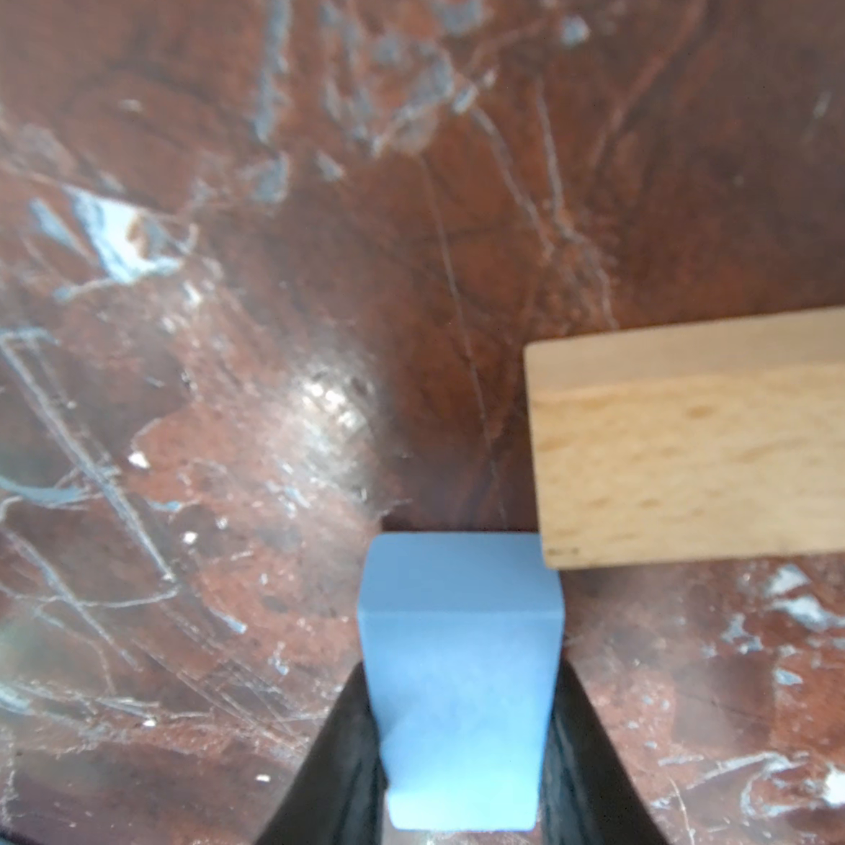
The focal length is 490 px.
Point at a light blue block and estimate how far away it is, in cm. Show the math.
Pixel: (459, 609)
Endpoints: (367, 682), (555, 682)
Span in pixels = 555 − 367 = 188 px
Actual span ≈ 2.8 cm
Depth = focal length × actual span ÷ span in pixels = 490 × 2.8 ÷ 188 = 7.3 cm
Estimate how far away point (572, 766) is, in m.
0.069
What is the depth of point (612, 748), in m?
0.071
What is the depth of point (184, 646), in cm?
9.8
